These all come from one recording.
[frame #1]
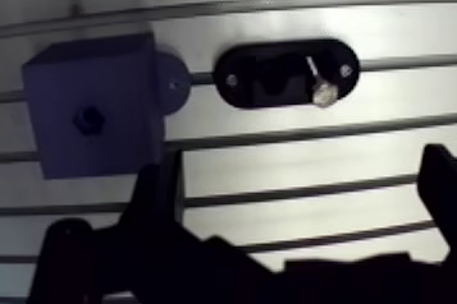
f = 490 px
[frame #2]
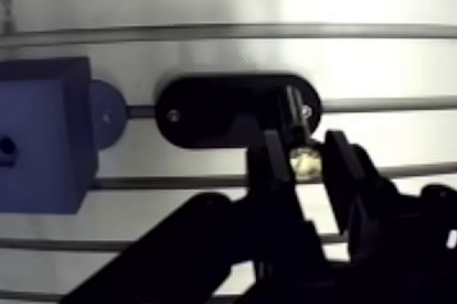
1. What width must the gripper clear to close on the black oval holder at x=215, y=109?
Around 45mm across.
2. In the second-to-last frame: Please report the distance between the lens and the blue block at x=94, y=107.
Around 290mm.
